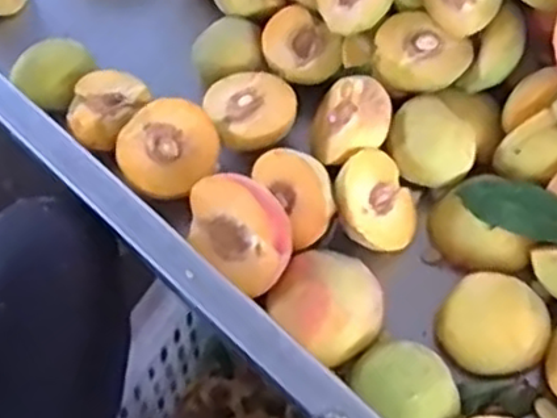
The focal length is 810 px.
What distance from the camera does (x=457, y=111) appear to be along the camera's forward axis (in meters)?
0.506

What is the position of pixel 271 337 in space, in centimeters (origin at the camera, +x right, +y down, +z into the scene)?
(-0.4, 6.4, 41.9)

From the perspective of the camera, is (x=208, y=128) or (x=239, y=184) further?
(x=208, y=128)

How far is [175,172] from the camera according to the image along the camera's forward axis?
492mm

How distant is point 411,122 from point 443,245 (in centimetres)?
7.4

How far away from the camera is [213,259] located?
18.44 inches

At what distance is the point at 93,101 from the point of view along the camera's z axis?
510 mm

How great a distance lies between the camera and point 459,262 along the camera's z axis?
48.4 cm

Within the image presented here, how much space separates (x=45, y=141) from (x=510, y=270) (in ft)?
0.919

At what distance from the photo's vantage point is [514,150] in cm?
48.1

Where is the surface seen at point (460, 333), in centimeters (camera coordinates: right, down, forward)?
(9.7, 6.5, 44.8)

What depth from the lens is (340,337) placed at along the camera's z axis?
44.3cm

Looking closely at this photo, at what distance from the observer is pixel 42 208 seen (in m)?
0.453

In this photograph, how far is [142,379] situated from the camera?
2.049 feet

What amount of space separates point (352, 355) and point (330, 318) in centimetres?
2.8

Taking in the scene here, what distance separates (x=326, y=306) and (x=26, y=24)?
1.047 ft

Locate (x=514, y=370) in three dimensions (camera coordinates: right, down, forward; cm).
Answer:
(12.4, 8.4, 44.8)

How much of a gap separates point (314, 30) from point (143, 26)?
13.0 centimetres

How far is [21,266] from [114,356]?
8.2 centimetres
